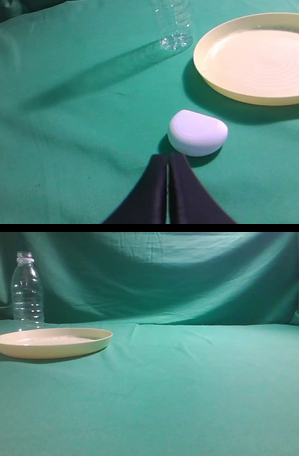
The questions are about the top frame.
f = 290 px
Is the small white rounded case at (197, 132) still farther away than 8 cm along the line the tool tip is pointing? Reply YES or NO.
YES
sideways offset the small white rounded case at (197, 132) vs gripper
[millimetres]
right: 29 mm
